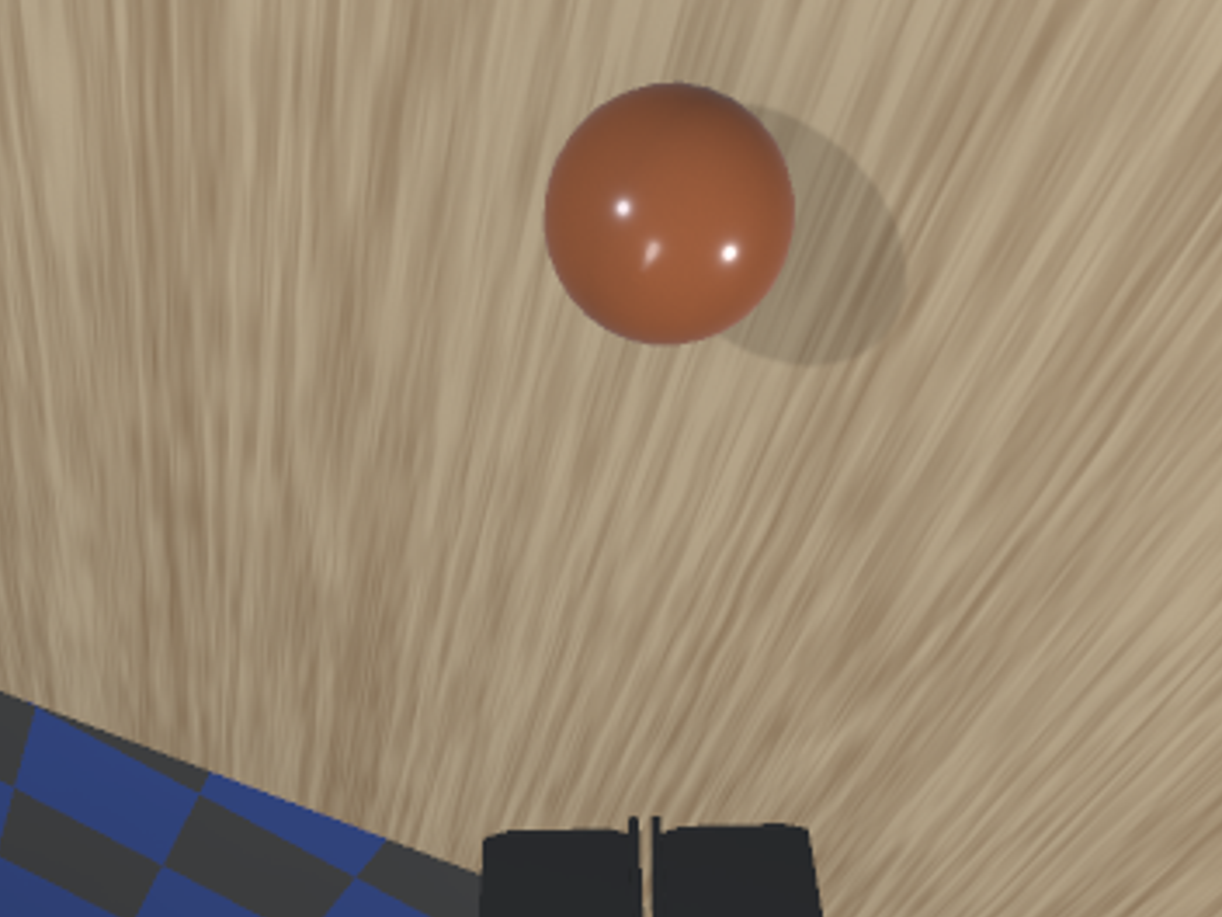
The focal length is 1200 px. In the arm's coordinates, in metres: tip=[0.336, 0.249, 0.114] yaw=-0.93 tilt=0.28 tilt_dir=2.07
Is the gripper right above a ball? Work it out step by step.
Ball: at (668, 213)
Spot straight below the gripper: (823, 222)
Error right in the image ~ -0.019 m
Error up in the image ~ 0.017 m
Image right, in the arm's axes = (cos(yaw), sin(yaw)) = (cos(-0.93), sin(-0.93)) = (0.598, -0.802)
Image up, in the arm's axes = (-sin(yaw), cos(yaw)) = (0.802, 0.598)
Move = error right * image right + error up * image up = -0.019 * (0.598, -0.802) + 0.017 * (0.802, 0.598) = (0.002, 0.025) m
Target = tip + move = (0.336, 0.249) + (0.002, 0.025) = (0.338, 0.274) m
Distance to move = sqrt(0.002**2 + 0.025**2) = 0.025 m
Lined up (within 0.02 m)? 0.025 >= 0.02, so no
